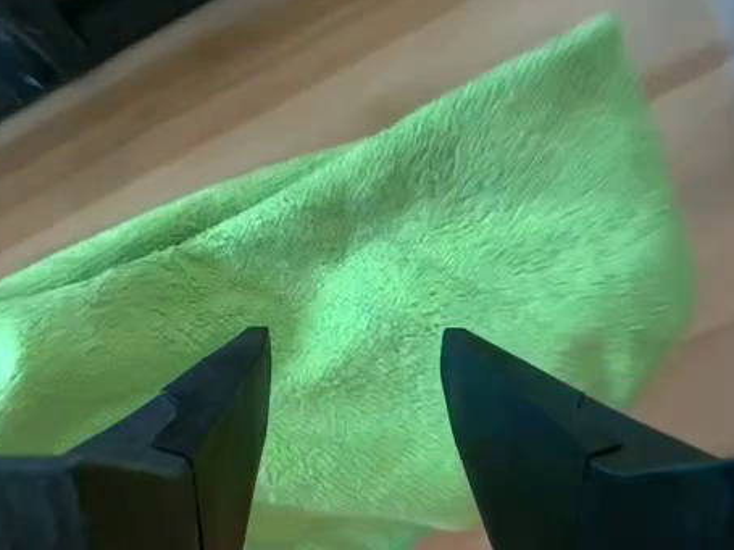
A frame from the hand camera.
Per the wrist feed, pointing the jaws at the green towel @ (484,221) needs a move up.
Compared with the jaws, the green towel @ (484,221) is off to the right.
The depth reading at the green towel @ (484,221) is 15 centimeters.
